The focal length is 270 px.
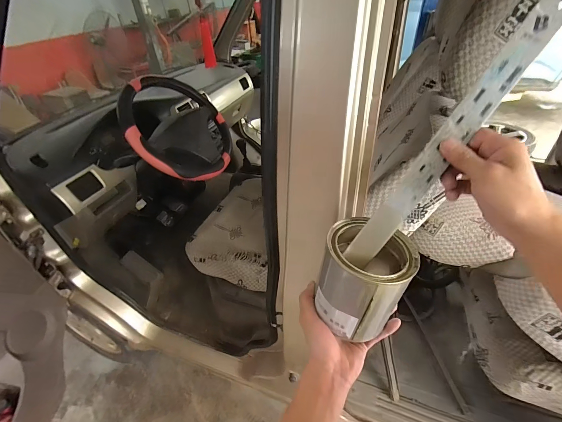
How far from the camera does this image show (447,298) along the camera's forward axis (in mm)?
977

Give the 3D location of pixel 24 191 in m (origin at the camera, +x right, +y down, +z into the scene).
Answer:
(-0.773, -0.059, 0.827)

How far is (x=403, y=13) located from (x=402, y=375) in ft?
4.762

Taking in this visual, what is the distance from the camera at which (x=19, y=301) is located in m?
0.790

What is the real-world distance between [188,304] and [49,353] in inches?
19.08

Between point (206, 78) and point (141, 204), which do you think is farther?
point (206, 78)

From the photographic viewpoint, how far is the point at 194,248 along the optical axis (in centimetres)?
94.3

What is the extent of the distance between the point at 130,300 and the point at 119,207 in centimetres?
43.6

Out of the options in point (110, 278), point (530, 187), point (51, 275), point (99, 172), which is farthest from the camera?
point (110, 278)

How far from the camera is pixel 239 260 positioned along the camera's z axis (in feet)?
2.926

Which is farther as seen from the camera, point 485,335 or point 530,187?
point 485,335

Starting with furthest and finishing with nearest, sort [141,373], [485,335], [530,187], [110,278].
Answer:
[141,373], [110,278], [485,335], [530,187]

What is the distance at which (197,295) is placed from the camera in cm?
122.2

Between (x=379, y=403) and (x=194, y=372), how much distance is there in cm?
100.9

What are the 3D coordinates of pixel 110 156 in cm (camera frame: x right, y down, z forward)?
(-65.8, -20.9, 106.0)

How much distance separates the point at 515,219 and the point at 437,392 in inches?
34.06

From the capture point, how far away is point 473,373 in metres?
0.845

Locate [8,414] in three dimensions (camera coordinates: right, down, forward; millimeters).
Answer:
(-734, 549, 739)

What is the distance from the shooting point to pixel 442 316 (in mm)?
933

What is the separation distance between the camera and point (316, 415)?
31.3 cm

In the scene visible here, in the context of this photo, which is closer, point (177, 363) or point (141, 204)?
point (141, 204)

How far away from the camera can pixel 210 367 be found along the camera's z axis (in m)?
1.369

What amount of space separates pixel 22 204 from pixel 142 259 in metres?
0.561
